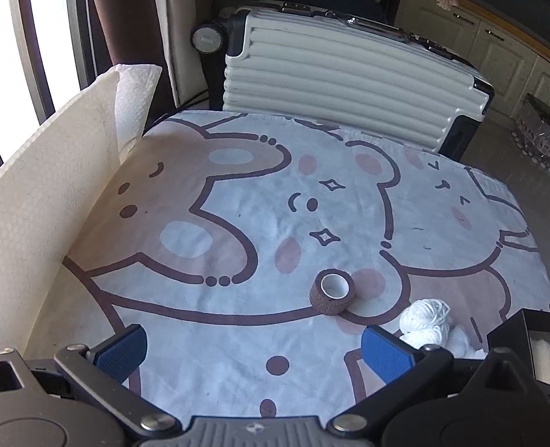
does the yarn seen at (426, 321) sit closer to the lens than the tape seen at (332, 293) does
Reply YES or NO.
YES.

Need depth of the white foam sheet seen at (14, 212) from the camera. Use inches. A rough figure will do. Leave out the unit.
9

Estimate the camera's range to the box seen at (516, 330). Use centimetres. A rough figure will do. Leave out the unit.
28

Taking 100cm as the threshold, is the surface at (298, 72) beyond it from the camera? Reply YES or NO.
NO.

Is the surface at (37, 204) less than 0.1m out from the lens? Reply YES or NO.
NO.

